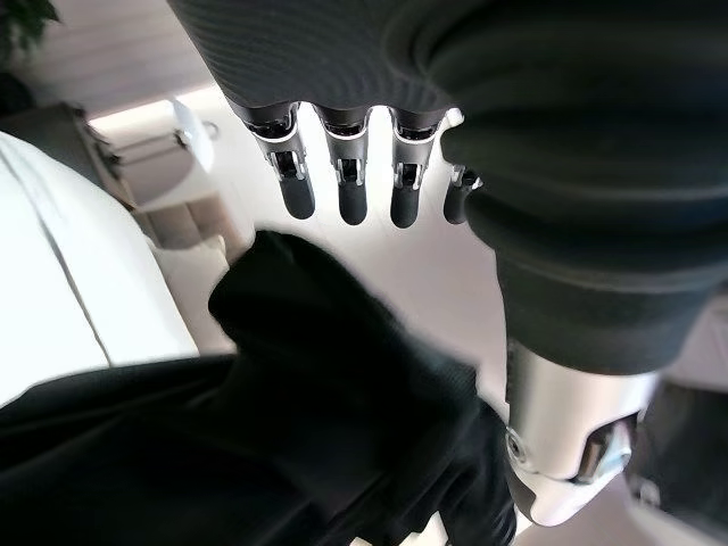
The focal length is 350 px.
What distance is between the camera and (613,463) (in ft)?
0.23

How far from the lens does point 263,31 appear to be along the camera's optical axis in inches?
2.59

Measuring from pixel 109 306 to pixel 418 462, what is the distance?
1081 millimetres

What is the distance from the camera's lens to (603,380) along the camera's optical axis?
0.199 feet

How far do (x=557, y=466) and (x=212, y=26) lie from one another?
11.2cm

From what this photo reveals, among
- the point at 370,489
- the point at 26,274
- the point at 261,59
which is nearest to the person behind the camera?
the point at 261,59

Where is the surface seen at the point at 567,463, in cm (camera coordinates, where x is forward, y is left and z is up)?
(7.3, -4.0, -3.5)

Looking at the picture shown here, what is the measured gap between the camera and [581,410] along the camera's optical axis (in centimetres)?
6.5

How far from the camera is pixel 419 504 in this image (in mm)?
126

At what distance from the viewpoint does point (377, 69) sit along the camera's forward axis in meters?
0.07

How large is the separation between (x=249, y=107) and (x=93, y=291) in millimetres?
1039

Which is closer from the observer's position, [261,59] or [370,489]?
[261,59]

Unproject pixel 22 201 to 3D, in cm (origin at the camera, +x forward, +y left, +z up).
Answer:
(80.1, 80.9, 20.9)

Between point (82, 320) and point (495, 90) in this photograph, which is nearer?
point (495, 90)

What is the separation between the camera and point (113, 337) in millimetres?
878

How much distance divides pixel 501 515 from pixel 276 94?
0.18m

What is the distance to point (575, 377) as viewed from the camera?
62mm
